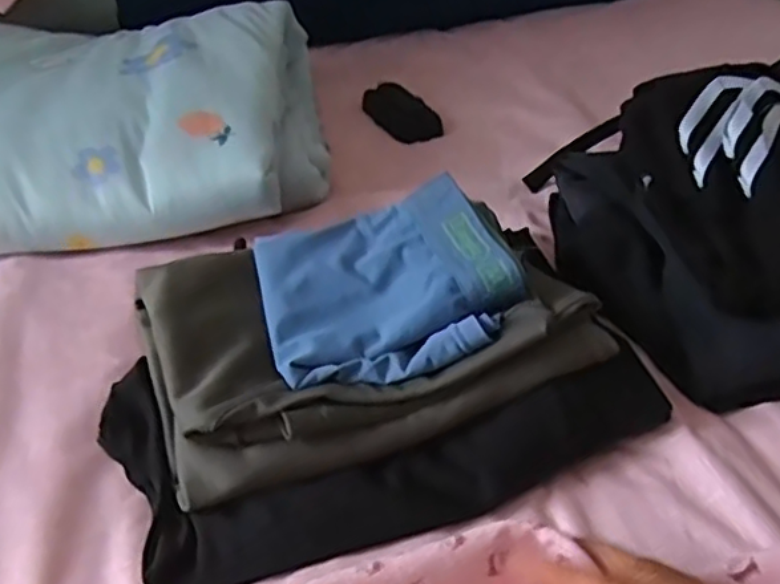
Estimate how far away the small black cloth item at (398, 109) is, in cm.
79.5
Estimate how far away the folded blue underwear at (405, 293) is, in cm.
43.3
